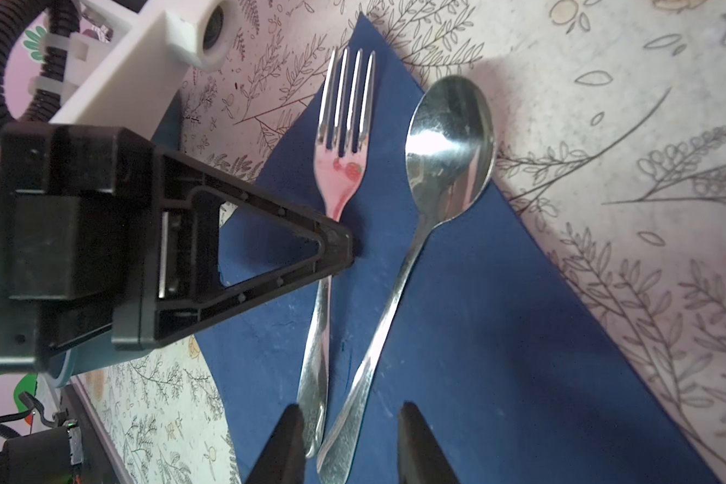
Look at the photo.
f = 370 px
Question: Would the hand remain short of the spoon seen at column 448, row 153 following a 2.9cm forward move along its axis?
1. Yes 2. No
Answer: 1.

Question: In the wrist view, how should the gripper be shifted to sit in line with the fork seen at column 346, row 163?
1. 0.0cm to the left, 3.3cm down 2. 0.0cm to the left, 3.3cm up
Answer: 2.

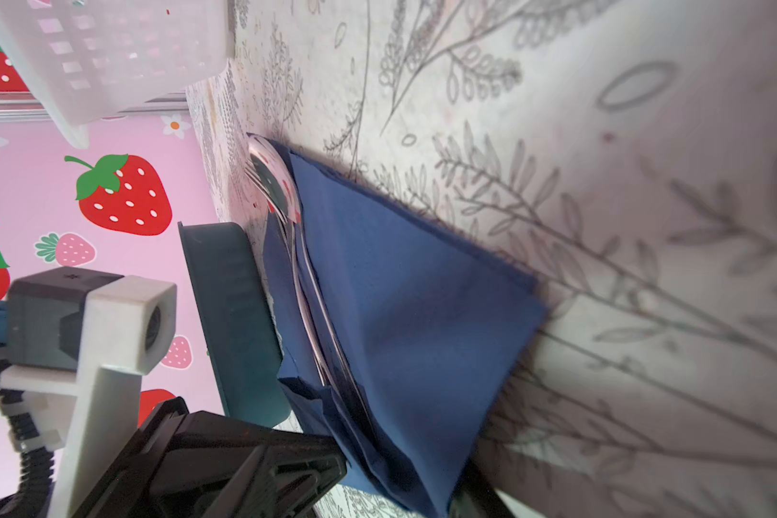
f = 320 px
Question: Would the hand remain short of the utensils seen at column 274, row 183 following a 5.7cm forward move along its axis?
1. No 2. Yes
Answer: 2.

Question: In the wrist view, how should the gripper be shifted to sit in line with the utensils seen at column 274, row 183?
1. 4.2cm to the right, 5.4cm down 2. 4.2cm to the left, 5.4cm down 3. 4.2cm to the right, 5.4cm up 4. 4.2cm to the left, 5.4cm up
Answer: 4.

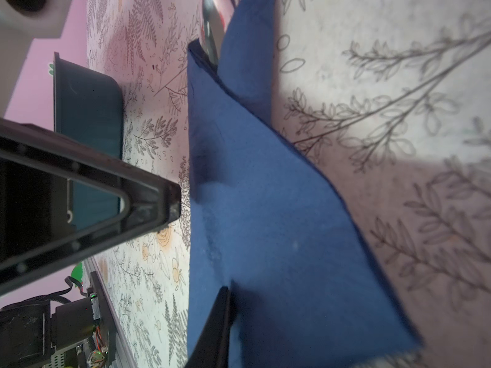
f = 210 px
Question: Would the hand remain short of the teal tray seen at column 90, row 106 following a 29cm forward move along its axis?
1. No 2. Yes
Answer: 1.

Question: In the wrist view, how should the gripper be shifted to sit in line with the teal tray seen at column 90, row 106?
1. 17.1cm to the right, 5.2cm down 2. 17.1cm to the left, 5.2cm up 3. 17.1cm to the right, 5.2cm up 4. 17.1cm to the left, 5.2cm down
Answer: 2.

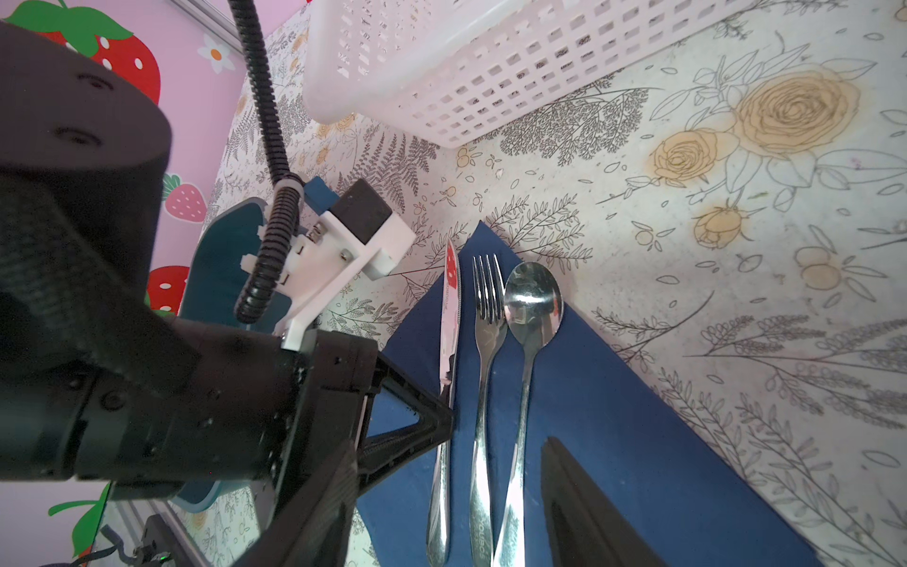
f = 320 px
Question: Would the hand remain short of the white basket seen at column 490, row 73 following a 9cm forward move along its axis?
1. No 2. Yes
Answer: 2.

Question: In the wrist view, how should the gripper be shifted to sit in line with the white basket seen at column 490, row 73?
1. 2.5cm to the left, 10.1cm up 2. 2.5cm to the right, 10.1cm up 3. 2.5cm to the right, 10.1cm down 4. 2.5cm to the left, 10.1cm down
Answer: 2.

